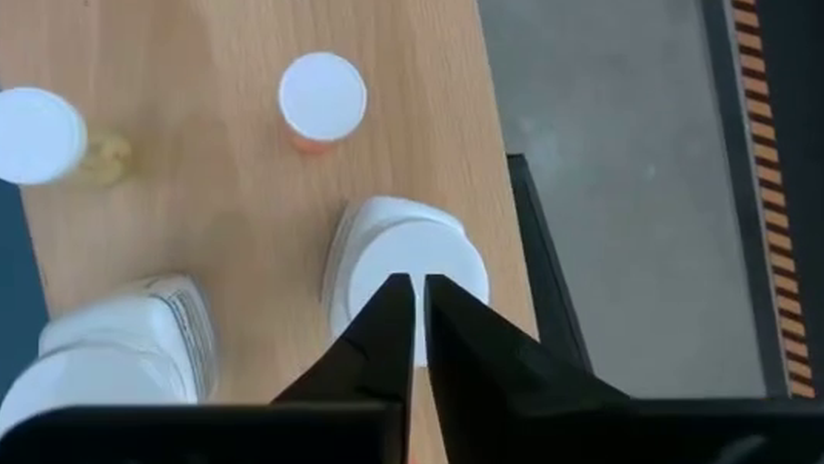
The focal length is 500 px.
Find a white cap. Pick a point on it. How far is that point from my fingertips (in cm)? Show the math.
Where the fingertips would meet: pixel (427, 300), depth ~ 10.9 cm
White cap: pixel (30, 125), depth ~ 13.3 cm
Ahead = object depth - fingertip depth = 13.3 - 10.9 = 2.4 cm
Right of the fingertips ~ -10.4 cm
Down from the fingertips ~ -4.2 cm
Total distance = sqrt(ahead**2 + right**2 + down**2) = sqrt(2.4**2 + (-10.4)**2 + (-4.2)**2) = 11.5 cm
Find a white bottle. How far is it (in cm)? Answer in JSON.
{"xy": [128, 350], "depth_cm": 12.3}
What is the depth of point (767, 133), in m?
1.46
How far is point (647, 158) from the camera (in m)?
1.38
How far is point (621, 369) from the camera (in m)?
1.36
